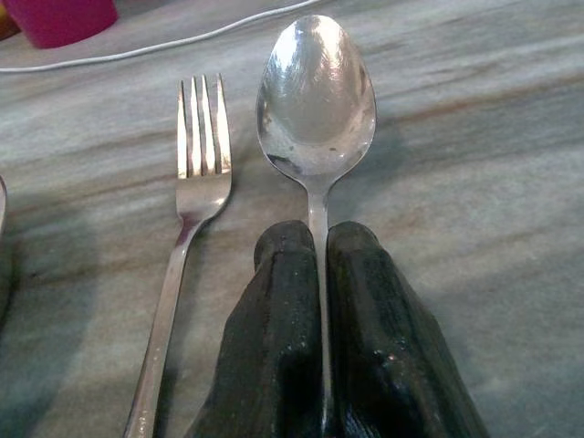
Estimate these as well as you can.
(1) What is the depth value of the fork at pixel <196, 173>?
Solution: 14.4 centimeters
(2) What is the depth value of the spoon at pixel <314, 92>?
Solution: 12.0 centimeters
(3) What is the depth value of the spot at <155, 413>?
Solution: 8.7 centimeters
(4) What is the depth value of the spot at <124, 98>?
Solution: 23.7 centimeters
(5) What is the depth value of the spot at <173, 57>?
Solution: 27.1 centimeters
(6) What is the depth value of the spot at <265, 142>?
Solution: 13.0 centimeters
